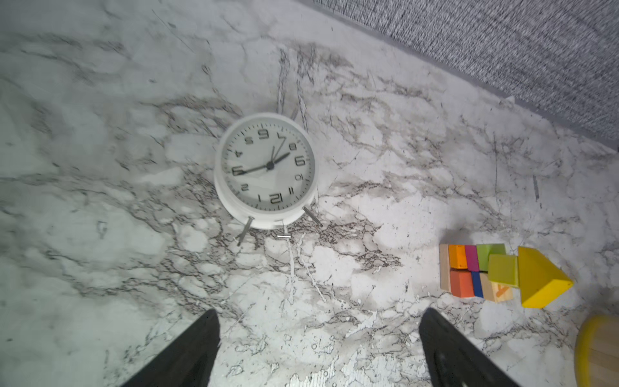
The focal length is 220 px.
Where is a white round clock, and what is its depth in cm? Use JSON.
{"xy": [265, 162], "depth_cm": 22.2}
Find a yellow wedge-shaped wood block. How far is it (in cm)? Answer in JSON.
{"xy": [545, 282], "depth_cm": 20.7}
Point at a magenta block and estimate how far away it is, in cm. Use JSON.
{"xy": [469, 249], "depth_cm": 28.4}
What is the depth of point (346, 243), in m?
0.28
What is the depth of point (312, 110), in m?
0.29
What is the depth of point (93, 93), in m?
0.23
